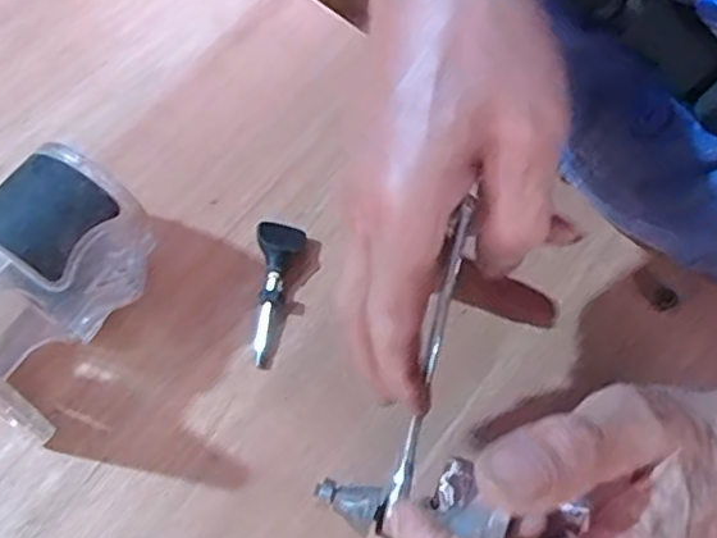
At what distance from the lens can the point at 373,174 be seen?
8.87 inches

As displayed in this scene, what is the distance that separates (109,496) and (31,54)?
25.4 centimetres

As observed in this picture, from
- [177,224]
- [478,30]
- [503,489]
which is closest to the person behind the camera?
[503,489]

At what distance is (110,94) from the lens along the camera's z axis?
405mm

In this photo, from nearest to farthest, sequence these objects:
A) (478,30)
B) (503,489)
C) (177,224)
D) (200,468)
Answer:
(503,489) < (478,30) < (200,468) < (177,224)

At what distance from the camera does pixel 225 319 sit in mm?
360

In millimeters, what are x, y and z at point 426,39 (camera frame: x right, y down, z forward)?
(20, -68, 215)

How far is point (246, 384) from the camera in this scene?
0.349 m

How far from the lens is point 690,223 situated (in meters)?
0.334

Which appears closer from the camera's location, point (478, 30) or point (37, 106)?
point (478, 30)

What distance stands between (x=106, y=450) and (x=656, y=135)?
284 mm

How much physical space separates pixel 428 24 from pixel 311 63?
215 mm

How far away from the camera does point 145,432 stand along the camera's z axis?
0.337 m

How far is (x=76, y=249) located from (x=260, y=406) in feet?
0.373

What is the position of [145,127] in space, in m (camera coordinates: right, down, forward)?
(-0.120, -0.079, 0.399)

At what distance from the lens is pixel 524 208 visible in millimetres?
226

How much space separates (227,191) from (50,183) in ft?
0.333

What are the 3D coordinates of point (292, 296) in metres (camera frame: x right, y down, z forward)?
(-0.034, 0.014, 0.368)

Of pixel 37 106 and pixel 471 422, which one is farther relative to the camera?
pixel 37 106

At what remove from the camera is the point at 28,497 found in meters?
0.321

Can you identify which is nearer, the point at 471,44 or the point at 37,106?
the point at 471,44

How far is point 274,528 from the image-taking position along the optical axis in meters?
0.325

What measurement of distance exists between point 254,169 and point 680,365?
0.241 meters
